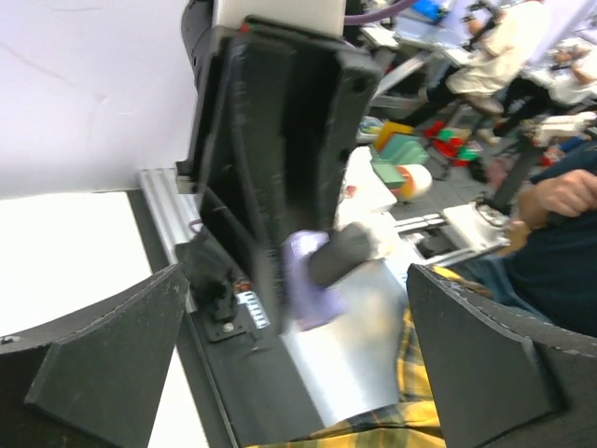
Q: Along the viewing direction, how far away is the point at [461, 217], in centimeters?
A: about 101 centimeters
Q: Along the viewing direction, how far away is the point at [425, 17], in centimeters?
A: about 274 centimeters
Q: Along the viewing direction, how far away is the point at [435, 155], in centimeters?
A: about 309 centimeters
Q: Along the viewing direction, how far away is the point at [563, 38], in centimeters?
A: about 301 centimeters
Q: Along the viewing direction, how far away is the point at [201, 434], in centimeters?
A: about 49 centimeters
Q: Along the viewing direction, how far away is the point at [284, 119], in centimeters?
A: about 17 centimeters
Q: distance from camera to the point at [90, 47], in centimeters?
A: about 54 centimeters
